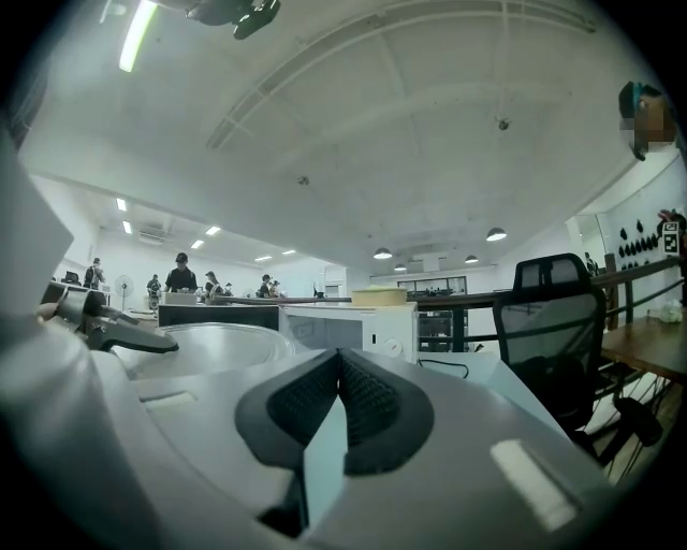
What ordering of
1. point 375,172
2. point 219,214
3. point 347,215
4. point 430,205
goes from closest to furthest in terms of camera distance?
point 219,214 < point 375,172 < point 430,205 < point 347,215

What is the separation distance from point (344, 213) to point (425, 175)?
2083mm

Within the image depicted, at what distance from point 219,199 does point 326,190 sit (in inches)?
82.51

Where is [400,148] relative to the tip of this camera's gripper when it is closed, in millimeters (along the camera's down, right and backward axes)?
(-2102, 997, -2137)

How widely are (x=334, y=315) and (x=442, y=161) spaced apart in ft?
10.854

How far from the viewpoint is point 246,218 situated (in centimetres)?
264.0

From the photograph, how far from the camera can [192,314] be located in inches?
12.25

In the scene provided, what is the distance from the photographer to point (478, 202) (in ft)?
9.476

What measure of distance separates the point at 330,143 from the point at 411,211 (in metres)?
2.440

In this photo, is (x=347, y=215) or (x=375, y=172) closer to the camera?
(x=375, y=172)

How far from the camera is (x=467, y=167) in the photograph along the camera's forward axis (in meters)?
2.205

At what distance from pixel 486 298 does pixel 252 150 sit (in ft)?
11.731

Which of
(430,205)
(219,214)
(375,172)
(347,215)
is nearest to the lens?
(219,214)

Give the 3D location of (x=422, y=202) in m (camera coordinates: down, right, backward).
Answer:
(-1.595, 1.856, -3.348)

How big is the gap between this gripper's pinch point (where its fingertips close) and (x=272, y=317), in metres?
0.477

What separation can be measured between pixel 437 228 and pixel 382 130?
3120mm

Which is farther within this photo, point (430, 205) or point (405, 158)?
point (430, 205)

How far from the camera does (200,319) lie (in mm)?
325

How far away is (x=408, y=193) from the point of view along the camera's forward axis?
3181 mm

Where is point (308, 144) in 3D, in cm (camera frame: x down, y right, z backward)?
(-212.1, -54.2, -228.1)

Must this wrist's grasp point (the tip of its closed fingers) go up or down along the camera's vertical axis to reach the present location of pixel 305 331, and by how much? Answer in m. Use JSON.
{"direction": "down", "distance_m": 0.198}

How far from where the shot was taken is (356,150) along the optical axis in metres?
2.384

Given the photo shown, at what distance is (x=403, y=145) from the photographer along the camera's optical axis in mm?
2183

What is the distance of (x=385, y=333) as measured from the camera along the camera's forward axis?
1.126 feet

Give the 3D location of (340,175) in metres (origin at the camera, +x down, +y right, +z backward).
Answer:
(-1.882, -0.009, -2.913)

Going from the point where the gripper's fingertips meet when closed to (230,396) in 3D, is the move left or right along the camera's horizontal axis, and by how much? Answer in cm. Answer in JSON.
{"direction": "left", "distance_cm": 3.5}
